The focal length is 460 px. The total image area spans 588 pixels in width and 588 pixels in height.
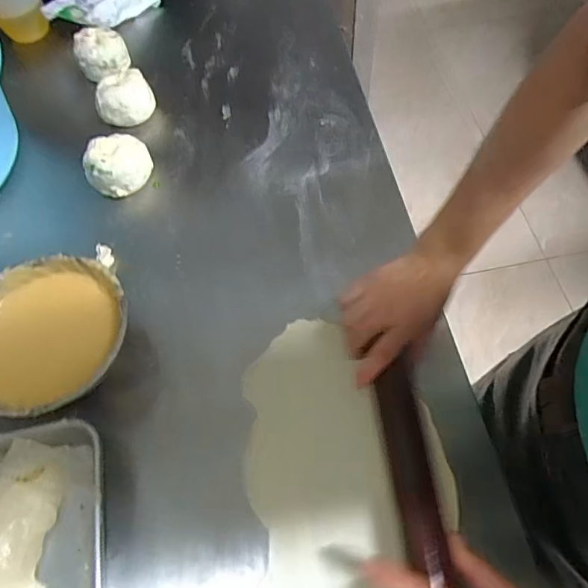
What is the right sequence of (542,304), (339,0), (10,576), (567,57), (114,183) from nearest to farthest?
(567,57) < (10,576) < (114,183) < (339,0) < (542,304)

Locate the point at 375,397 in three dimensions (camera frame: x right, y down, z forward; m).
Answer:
(0.076, 0.096, 0.430)

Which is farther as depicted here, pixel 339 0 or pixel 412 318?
pixel 339 0

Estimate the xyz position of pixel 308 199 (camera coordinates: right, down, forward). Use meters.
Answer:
(0.018, -0.120, 0.587)

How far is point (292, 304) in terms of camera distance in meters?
0.539

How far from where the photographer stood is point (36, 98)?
0.906 meters

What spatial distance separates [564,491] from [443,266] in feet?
0.729

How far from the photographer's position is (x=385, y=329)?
16.69 inches

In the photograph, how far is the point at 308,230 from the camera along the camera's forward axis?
0.563 meters

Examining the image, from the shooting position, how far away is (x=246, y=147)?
0.659m

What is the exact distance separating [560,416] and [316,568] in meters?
0.248

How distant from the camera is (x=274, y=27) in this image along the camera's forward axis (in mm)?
777

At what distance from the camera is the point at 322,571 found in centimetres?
40.7

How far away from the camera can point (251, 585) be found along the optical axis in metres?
0.410

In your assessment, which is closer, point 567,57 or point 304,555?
point 567,57

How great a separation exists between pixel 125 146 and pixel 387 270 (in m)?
0.392

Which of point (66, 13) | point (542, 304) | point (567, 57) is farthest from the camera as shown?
point (542, 304)

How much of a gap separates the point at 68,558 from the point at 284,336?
28.9cm

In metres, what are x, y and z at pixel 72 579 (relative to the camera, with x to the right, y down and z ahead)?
(-0.199, 0.257, 0.417)

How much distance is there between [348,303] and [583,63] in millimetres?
258

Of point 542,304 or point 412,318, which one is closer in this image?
point 412,318

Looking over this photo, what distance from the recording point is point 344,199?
0.590m

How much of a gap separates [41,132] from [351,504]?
0.939 m
